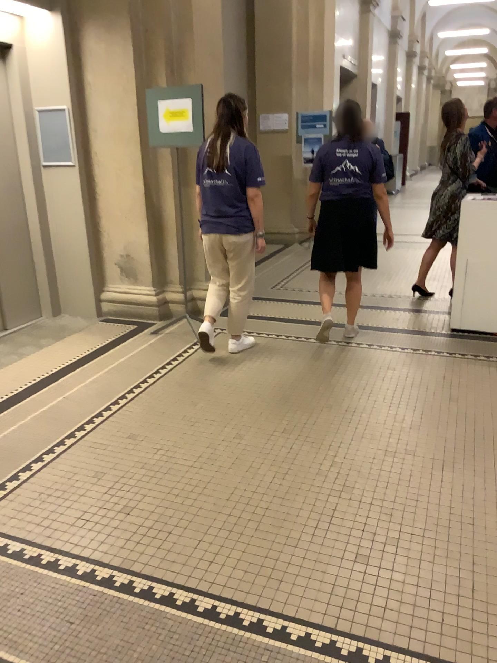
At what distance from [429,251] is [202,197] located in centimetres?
224

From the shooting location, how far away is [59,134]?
14.9 ft

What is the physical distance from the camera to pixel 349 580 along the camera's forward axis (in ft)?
6.21

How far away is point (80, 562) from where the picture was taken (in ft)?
6.62

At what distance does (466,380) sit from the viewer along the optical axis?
3.47m

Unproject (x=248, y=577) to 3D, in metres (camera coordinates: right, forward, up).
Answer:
(0.00, 1.92, -0.88)

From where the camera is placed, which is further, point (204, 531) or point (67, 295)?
point (67, 295)

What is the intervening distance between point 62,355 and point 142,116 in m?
1.95

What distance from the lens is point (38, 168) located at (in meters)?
4.59

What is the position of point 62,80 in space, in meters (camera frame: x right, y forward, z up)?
(-1.48, 4.42, 1.95)

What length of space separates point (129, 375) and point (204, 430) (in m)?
0.93

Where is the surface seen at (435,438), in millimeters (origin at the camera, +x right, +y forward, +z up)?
(949, 2797, -574)

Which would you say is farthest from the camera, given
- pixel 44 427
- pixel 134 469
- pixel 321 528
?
pixel 44 427

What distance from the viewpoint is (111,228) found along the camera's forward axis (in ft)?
15.6

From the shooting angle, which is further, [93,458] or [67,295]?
[67,295]

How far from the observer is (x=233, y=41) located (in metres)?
4.99

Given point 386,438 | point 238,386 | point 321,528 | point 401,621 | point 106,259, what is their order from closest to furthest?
point 401,621 → point 321,528 → point 386,438 → point 238,386 → point 106,259

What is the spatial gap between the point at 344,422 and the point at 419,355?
1.19 m

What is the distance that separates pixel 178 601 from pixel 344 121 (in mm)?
3087

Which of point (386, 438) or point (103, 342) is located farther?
point (103, 342)

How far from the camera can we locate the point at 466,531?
2.12 meters

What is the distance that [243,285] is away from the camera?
3.81 m

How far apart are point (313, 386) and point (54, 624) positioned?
2043 millimetres
